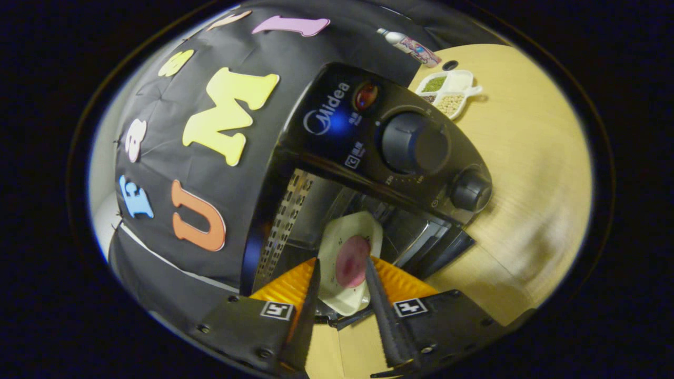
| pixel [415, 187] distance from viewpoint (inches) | 3.8 |
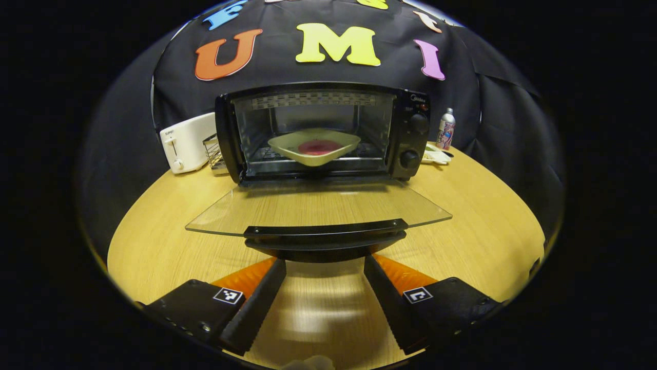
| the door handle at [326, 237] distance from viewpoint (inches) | 4.1 |
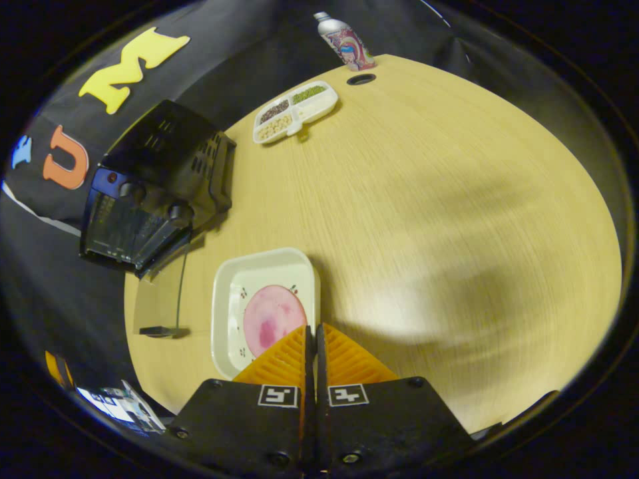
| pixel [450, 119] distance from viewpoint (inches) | 6.7 |
